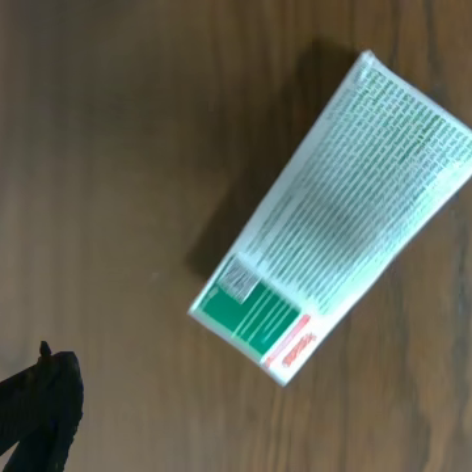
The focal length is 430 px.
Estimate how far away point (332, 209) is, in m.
0.14
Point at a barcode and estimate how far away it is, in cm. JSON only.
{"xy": [236, 281], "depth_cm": 16.5}
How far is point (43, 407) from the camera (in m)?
0.08
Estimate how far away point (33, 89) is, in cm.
19.5
